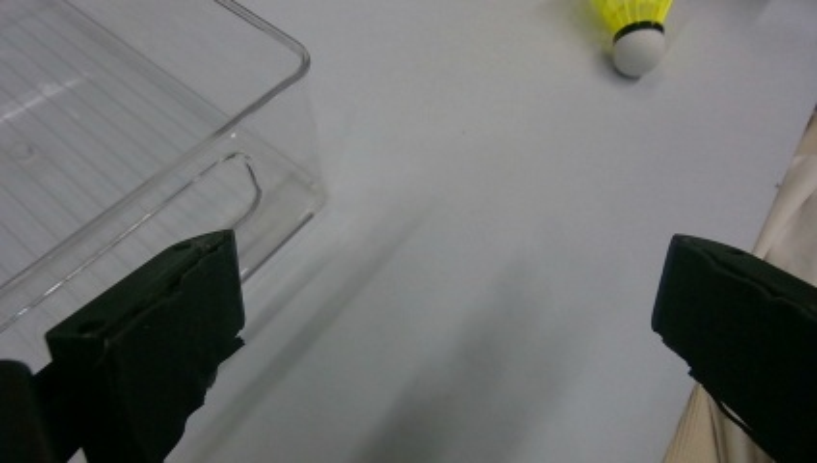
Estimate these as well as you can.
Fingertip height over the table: 0.07 metres
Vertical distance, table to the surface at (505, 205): 0.00 metres
